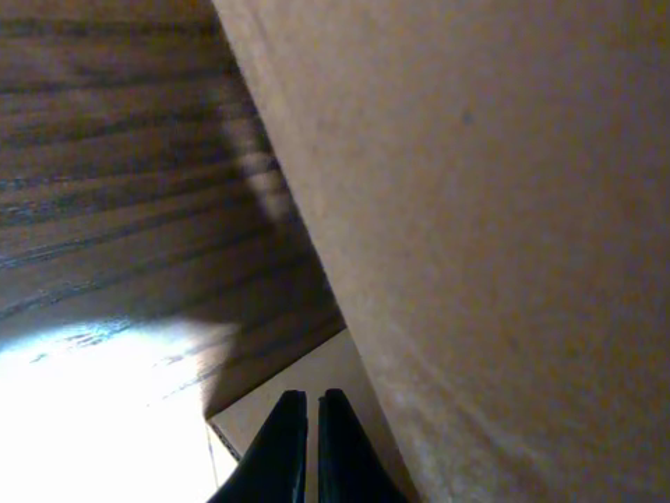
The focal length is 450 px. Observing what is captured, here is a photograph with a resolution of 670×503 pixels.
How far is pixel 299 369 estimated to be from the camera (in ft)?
0.433

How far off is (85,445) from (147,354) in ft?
0.074

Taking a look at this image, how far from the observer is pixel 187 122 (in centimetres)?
7.3

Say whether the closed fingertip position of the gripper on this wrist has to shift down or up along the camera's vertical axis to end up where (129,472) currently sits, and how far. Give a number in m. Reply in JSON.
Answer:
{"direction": "down", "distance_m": 0.018}

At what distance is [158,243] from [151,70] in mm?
30

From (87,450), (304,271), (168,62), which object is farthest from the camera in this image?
(304,271)

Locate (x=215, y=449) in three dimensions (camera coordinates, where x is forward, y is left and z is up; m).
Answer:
(0.125, 0.034, -0.055)

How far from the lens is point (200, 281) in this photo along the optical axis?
0.091 metres

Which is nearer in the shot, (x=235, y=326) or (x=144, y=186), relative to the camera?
(x=144, y=186)

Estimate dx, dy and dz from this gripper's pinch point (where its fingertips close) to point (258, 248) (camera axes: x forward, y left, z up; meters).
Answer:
(0.005, 0.011, 0.035)

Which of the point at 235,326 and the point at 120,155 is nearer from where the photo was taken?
the point at 120,155

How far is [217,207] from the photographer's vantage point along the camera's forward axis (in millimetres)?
86

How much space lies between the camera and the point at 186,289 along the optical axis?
9.0 centimetres

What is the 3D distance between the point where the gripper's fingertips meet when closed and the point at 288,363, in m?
0.037

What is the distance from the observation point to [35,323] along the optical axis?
0.228ft

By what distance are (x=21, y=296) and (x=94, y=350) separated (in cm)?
1.8

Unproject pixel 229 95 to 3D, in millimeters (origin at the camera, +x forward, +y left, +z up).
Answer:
(76, 18, 27)

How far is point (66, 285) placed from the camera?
0.231 ft

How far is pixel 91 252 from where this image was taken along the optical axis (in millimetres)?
71

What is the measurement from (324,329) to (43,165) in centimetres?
9.2

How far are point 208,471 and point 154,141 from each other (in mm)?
99

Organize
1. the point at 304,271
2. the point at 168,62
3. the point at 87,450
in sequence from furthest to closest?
the point at 304,271 → the point at 87,450 → the point at 168,62

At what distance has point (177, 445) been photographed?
11.1cm

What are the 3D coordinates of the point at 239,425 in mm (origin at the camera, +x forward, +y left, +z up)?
(121, 26, -47)

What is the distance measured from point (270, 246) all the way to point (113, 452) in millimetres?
56

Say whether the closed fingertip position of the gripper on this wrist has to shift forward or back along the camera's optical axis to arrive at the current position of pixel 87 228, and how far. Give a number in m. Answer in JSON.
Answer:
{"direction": "back", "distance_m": 0.026}

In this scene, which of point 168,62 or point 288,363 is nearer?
point 168,62
